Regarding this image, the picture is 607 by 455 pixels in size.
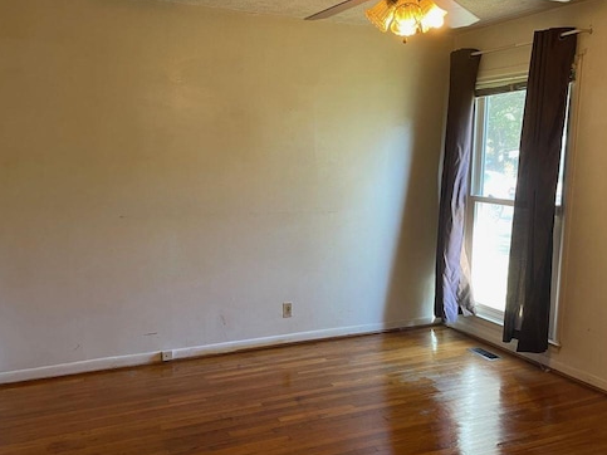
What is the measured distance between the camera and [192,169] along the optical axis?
3.91 m

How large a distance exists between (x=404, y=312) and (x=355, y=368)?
1.02 metres

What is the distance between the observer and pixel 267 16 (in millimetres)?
3988

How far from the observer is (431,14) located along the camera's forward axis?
2.14 m

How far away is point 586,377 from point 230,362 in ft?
7.52

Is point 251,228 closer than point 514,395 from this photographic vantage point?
No

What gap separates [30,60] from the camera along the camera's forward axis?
3.45m

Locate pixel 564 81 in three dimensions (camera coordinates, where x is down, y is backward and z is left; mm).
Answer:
(-884, -3543, -1581)

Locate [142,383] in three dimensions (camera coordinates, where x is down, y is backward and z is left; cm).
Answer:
(96, -361, 99)

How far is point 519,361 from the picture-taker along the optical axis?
4009 millimetres

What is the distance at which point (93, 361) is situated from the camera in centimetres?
379

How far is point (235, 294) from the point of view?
13.6 ft

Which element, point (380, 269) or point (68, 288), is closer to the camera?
point (68, 288)

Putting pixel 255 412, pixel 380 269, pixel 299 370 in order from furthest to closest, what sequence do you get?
pixel 380 269 > pixel 299 370 > pixel 255 412

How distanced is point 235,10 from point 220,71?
396 millimetres

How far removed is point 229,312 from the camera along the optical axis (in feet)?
13.6

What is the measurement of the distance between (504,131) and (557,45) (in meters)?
0.79

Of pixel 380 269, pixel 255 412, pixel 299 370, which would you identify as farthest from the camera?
pixel 380 269

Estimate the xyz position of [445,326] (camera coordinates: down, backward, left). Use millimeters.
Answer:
(816, -4799, -1174)

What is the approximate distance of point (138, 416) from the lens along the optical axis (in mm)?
3161

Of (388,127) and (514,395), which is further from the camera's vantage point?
(388,127)

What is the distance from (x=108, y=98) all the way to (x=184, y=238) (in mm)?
991

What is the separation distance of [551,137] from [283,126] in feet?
5.76
